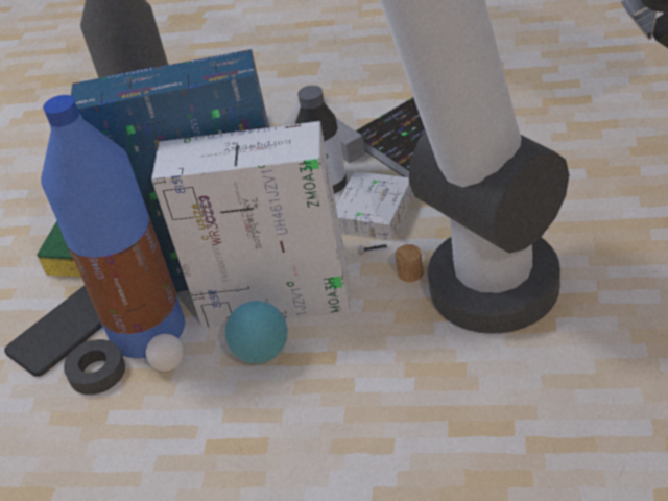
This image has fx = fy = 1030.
range the phone at (55, 334) to the cylinder at (409, 263) - 40.9 centimeters
camera-to-pixel (203, 187) distance - 102.0 centimeters
the cylinder at (409, 263) z distance from camera - 114.3 centimeters
est. distance the box at (374, 205) to pixel (533, 324) - 25.0 centimeters
depth to the phone at (55, 334) - 117.3 centimeters
real distance pixel (111, 171) to pixel (181, 284) - 24.1 centimeters
less depth (the box at (374, 205) vs pixel (111, 171)) - Pixel (111, 171)
viewer distance to pixel (181, 284) - 119.7 centimeters
